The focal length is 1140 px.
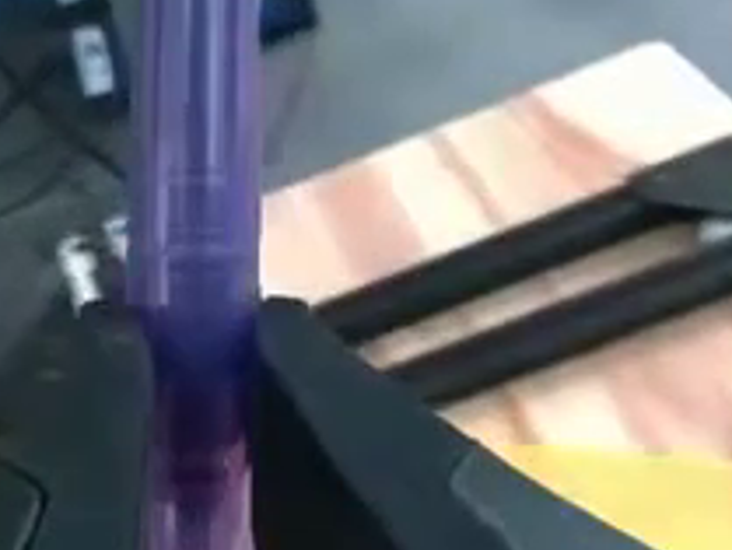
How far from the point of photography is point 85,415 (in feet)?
0.262

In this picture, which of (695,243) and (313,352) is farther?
(695,243)

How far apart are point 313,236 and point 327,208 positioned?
2.3 cm

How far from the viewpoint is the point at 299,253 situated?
0.651 metres

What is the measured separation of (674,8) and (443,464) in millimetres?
2141

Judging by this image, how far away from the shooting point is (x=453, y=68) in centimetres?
210.9

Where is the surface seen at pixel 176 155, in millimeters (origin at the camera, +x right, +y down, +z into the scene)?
(-17, -10, 100)

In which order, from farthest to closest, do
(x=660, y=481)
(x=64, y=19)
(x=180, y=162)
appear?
(x=64, y=19), (x=660, y=481), (x=180, y=162)

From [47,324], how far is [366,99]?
65.94 inches

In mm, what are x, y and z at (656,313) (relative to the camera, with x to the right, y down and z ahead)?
(128, 16, 569)

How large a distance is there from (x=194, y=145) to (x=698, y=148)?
55.3 centimetres

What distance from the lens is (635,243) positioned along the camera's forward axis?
60.5cm

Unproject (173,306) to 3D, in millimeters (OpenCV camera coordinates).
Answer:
(-17, 3, 100)

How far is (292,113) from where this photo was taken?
2115mm

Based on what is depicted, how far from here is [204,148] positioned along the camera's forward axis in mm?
100

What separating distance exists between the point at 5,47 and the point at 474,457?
2249 millimetres

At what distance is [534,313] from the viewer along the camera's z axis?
0.574 m

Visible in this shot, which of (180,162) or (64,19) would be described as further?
(64,19)

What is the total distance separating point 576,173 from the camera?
65.2 cm

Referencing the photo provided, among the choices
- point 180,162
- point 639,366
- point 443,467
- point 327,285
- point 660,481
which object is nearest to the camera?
point 443,467

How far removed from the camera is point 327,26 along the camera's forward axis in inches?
90.12

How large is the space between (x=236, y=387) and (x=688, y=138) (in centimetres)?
58.4

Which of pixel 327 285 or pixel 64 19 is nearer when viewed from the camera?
pixel 327 285
